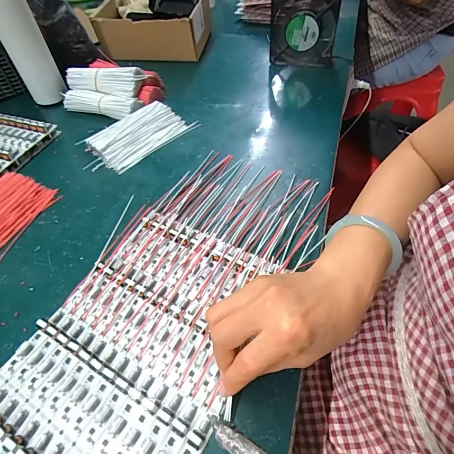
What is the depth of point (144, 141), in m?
0.486
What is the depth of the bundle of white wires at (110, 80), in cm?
55.2
